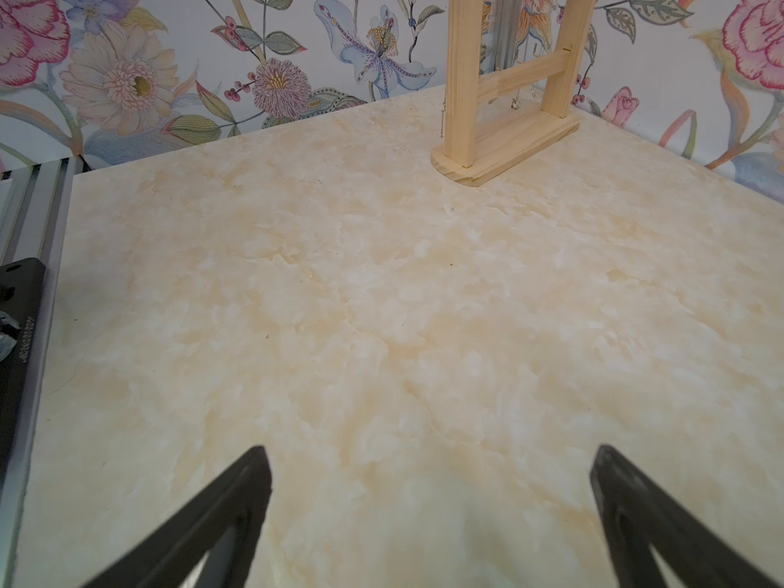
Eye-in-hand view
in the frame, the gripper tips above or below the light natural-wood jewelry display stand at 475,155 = below
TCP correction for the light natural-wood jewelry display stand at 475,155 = 5.7 centimetres to the right and 3.3 centimetres up
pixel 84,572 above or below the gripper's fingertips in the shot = below
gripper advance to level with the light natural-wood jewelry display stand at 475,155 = 39.9 centimetres
